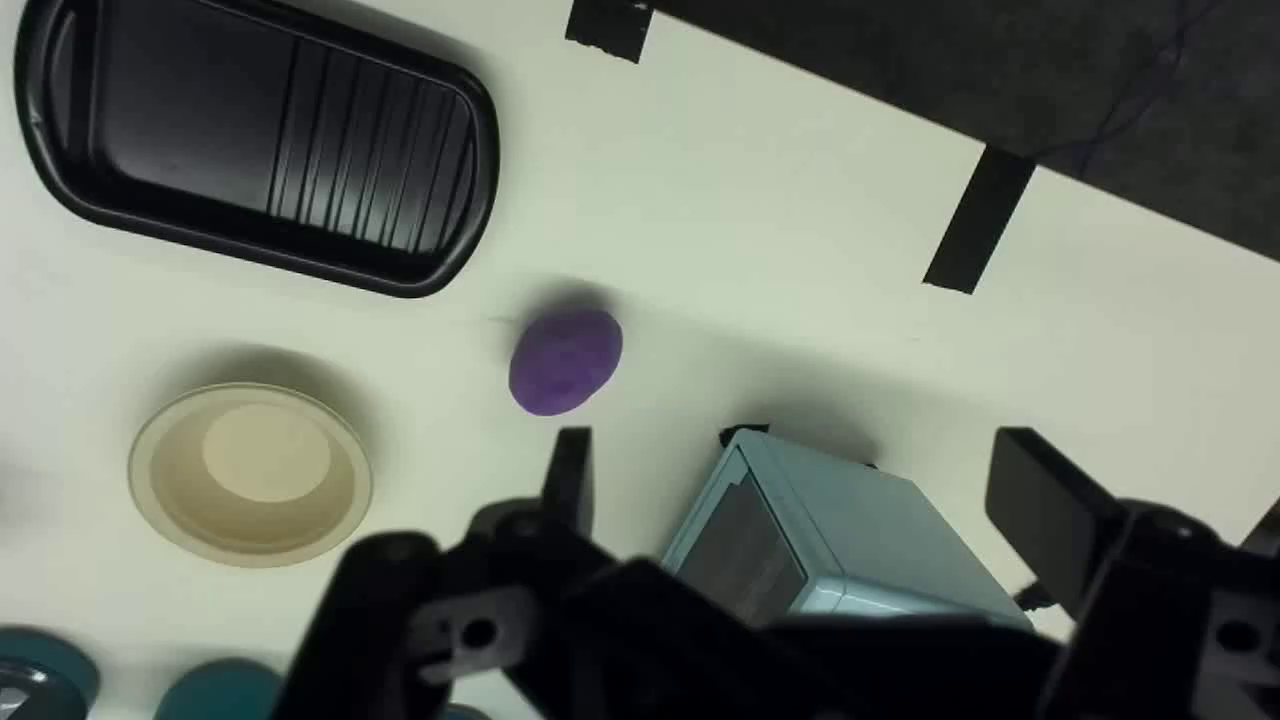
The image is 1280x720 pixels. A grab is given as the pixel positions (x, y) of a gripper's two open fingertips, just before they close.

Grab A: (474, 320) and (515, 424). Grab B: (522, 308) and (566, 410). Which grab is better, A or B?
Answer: B

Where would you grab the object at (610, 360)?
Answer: [[501, 355], [627, 352]]

